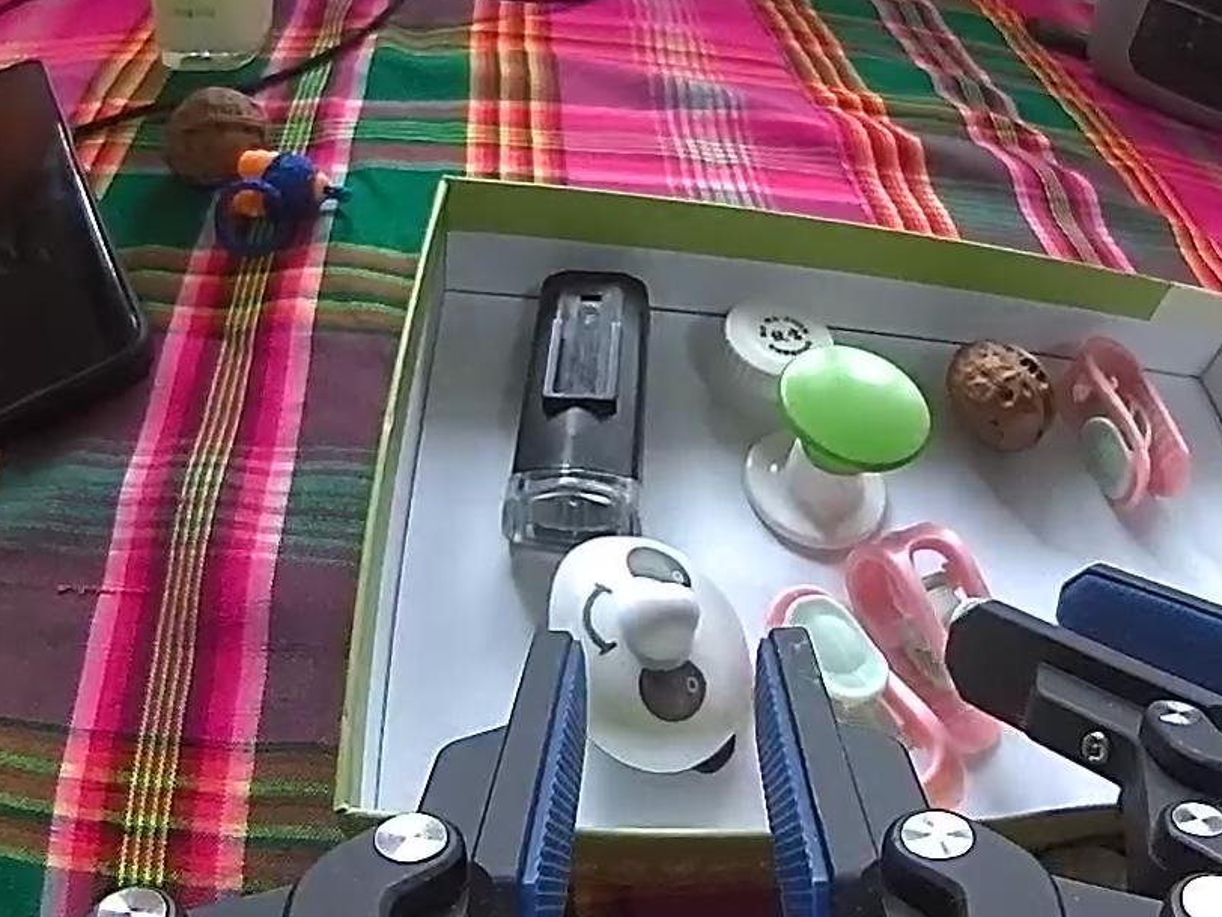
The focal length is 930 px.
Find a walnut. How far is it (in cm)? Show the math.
Location: (997, 395)
Opposite edges: (988, 342), (1013, 451)
Size in pixels = √((1013 - 988)² + (451 - 342)²) = 112 px
True size ≈ 2.8 cm
Depth = focal length × true size / size in pixels = 930 × 2.8 / 112 = 23.2 cm
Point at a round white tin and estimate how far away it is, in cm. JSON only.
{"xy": [774, 335], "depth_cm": 21.5}
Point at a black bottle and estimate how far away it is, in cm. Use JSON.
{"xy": [577, 378], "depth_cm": 19.1}
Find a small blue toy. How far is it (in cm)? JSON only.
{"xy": [276, 188], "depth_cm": 22.1}
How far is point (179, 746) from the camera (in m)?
0.146
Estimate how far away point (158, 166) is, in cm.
24.8
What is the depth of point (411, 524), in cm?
18.4
